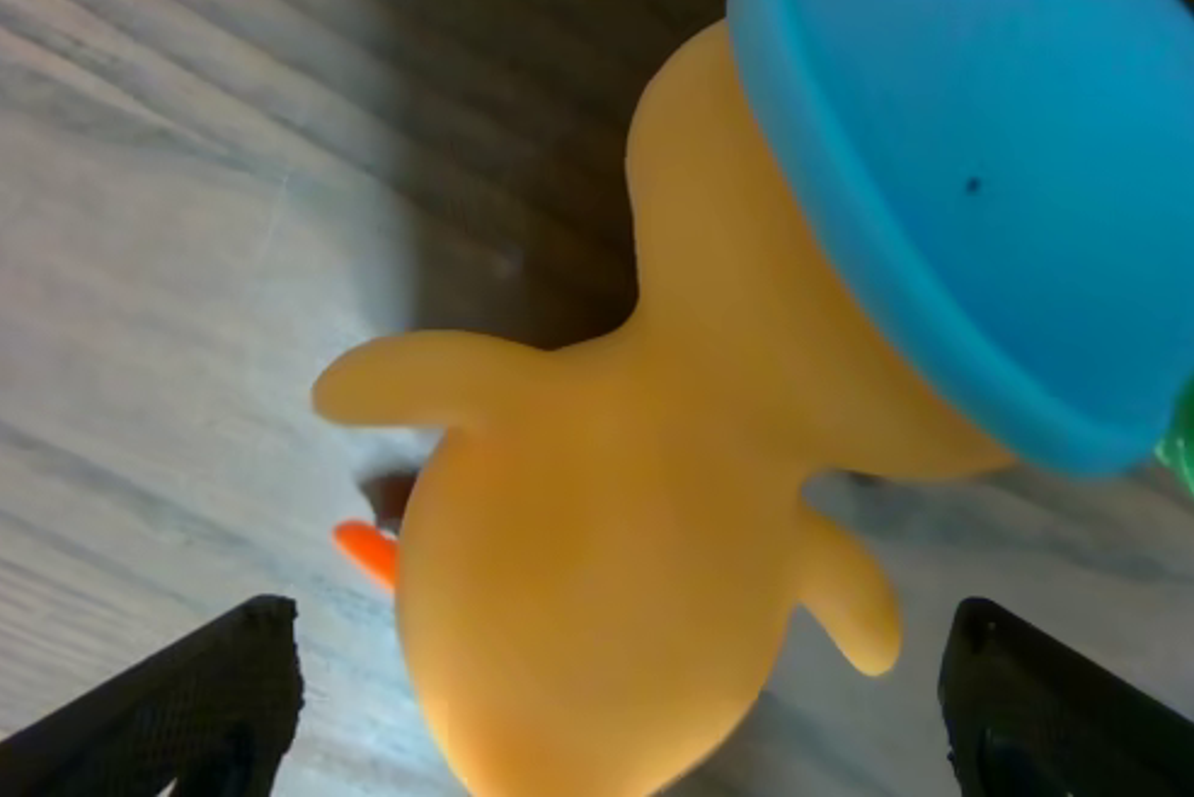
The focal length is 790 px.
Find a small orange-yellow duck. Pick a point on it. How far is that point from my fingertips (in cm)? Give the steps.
Where the fingertips would meet: pixel (600, 641), depth: about 9.5 cm
Small orange-yellow duck: pixel (945, 158), depth: about 5.2 cm
Ahead = object depth - fingertip depth = 5.2 - 9.5 = -4.3 cm
Right of the fingertips: about 2.3 cm
Down from the fingertips: about -4.7 cm
Distance = sqrt(ahead^2 + right^2 + down^2) = sqrt((-4.3)^2 + 2.3^2 + (-4.7)^2) = 6.8 cm
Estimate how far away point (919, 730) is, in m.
0.140
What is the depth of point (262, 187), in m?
0.107
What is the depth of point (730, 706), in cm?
8.8
